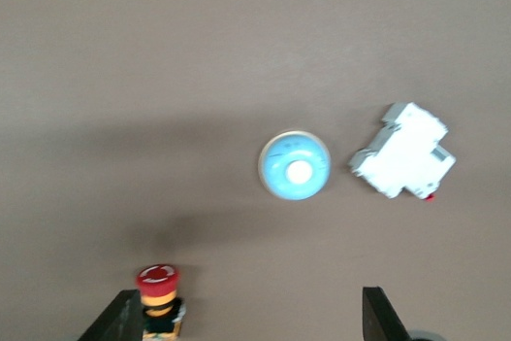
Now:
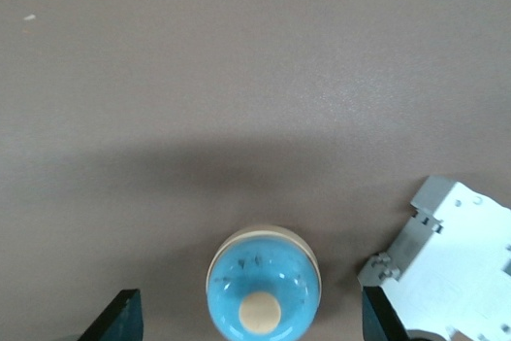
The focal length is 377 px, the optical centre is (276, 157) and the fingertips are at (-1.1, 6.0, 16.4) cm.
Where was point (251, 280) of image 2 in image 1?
[293, 154]
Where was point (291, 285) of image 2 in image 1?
[315, 158]
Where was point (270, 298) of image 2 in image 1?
[304, 164]
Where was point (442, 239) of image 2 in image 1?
[399, 135]
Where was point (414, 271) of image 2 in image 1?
[383, 152]
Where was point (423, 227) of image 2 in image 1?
[389, 130]
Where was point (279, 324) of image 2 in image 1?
[309, 180]
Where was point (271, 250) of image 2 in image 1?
[302, 140]
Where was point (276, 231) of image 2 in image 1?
[303, 133]
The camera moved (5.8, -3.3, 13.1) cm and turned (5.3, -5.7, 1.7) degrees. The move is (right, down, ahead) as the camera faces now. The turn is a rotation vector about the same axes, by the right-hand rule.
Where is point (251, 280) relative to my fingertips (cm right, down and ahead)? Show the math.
Match in image 1: (293, 154)
Lens distortion: small
Corrected for the turn = (293, 154) rotated by (-5.3, 5.7, -1.7) degrees = (331, 188)
Disparity in y = 188 - 280 = -92 px
Pixels from centre = 188 - 157 = 31 px
Depth = (focal length * move down - pixels from centre * move ahead) / disparity = (377 * (-3.3) - 31 * 13.1) / (-92) = (-1244.1 - 406.1) / (-92) = -1650.2 / (-92) = 17.9 cm
Right of the camera = (x - centre x) * depth / focal length = (251 - 276) * 17.9 / 377 = -1.2 cm
Down from the camera = (y - centre y) * depth / focal length = (280 - 157) * 17.9 / 377 = 5.8 cm
Offset = (right, down, depth) - fingertips = (-1.2, 5.8, 17.9) - (-1.1, 6.0, 16.4) = (-0.1, -0.2, 1.5) cm
Would the fingertips close on that exact spot? no
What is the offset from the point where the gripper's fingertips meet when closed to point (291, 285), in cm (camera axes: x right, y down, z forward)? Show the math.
Match in image 1: (315, 158)
Lens distortion: small
Corrected for the turn = (315, 158) rotated by (-5.3, 5.7, -1.7) degrees = (354, 192)
Disparity in y = 192 - 285 = -93 px
Pixels from centre = 192 - 157 = 35 px
Depth = (focal length * move down - pixels from centre * move ahead) / disparity = (377 * (-3.3) - 35 * 13.1) / (-93) = (-1244.1 - 458.5) / (-93) = -1702.6 / (-93) = 18.3 cm
Right of the camera = (x - centre x) * depth / focal length = (291 - 276) * 18.3 / 377 = 0.7 cm
Down from the camera = (y - centre y) * depth / focal length = (285 - 157) * 18.3 / 377 = 6.2 cm
Offset = (right, down, depth) - fingertips = (0.7, 6.2, 18.3) - (-1.1, 6.0, 16.4) = (1.8, 0.2, 1.9) cm
Would the fingertips close on that exact spot? no
